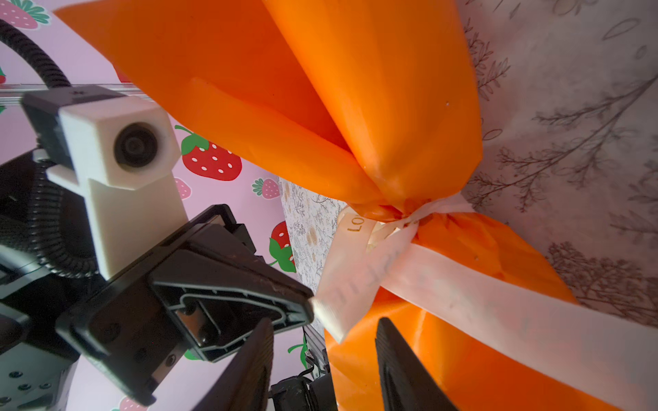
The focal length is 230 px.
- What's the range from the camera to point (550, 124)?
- 11.1 cm.
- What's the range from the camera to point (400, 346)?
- 7.5 cm.
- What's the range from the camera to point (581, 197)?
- 10.6 cm.
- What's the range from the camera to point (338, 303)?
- 10.7 cm.
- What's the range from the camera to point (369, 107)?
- 11.1 cm.
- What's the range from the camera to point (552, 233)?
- 11.8 cm.
